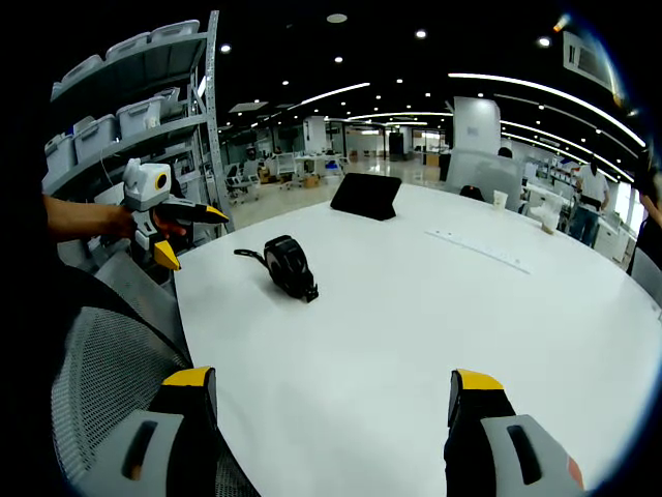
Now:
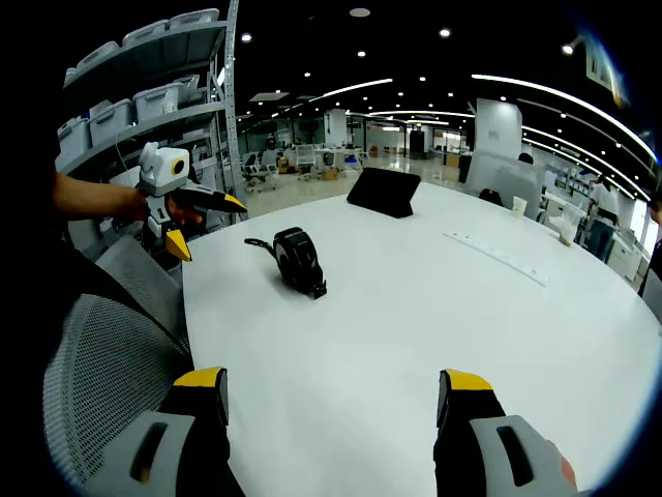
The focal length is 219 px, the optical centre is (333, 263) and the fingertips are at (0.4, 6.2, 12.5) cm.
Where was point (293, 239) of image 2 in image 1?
[283, 247]
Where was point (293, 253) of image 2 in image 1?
[284, 259]
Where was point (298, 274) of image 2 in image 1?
[290, 280]
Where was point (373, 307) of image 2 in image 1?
[364, 306]
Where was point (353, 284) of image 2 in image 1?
[343, 287]
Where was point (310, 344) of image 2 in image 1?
[306, 345]
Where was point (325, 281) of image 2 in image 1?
[317, 285]
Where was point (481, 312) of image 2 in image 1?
[469, 303]
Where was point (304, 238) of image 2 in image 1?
[294, 245]
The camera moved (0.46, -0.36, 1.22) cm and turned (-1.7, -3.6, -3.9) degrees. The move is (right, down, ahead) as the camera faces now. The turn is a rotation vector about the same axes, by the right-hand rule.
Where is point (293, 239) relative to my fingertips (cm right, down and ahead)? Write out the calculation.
Match in image 1: (283, 247)
Lens distortion: small
Corrected for the turn = (283, 247) rotated by (1.7, 3.6, 3.9) degrees = (299, 238)
Disparity in x = 299 - 293 = 6 px, too small to triangulate
Estimated depth ≈ 31.1 cm
Right of the camera = (x - centre x) * depth / focal length = (293 - 333) * 31.1 / 219 = -5.7 cm
Down from the camera = (y - centre y) * depth / focal length = (239 - 263) * 31.1 / 219 = -3.4 cm
From the fingertips = (right, down, depth) - fingertips = (-5.7, -3.4, 31.1) - (0.4, 6.2, 12.5) = (-6.1, -9.6, 18.6) cm
If I closed now, would that point be between the fingertips? no
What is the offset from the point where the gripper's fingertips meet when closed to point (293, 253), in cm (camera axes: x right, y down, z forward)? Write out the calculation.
Match in image 1: (284, 259)
Lens distortion: small
Corrected for the turn = (284, 259) rotated by (1.7, 3.6, 3.9) degrees = (299, 250)
Disparity in x = 299 - 293 = 6 px, too small to triangulate
Estimated depth ≈ 30.8 cm
Right of the camera ≈ -5.8 cm
Down from the camera ≈ -1.5 cm
From the fingertips = (right, down, depth) - fingertips = (-5.8, -1.5, 30.8) - (0.4, 6.2, 12.5) = (-6.2, -7.7, 18.3) cm
If I closed now, would that point be between the fingertips? no
